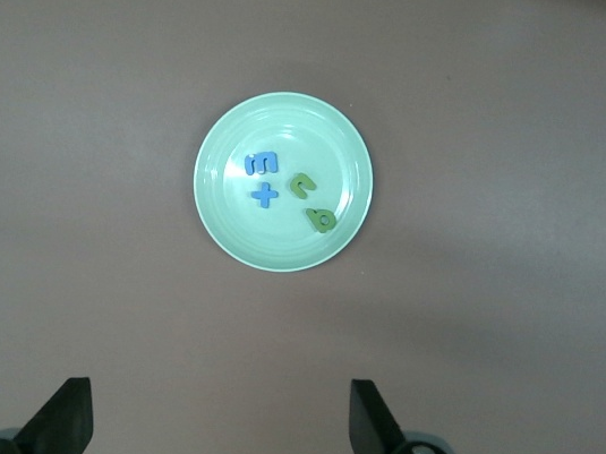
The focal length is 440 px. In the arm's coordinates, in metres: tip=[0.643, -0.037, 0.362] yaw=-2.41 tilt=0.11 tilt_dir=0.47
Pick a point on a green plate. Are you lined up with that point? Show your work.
Green plate: at (283, 171)
Spot straight below the gripper: (270, 274)
Error right in the image ≈ 0.016 m
Error up in the image ≈ 0.118 m
Image right, in the arm's axes = (cos(yaw), sin(yaw)) = (cos(-2.41), sin(-2.41)) = (-0.744, -0.668)
Image up, in the arm's axes = (-sin(yaw), cos(yaw)) = (0.668, -0.744)
Move = error right · image right + error up · image up = 0.016 · (-0.744, -0.668) + 0.118 · (0.668, -0.744) = (0.067, -0.098) m
New position = tip + move = (0.643, -0.037) + (0.067, -0.098) = (0.710, -0.135) m
Distance to move = √(0.067² + (-0.098)²) = 0.119 m
Lined up (within 0.02 m)? 0.119 ≥ 0.02, so no
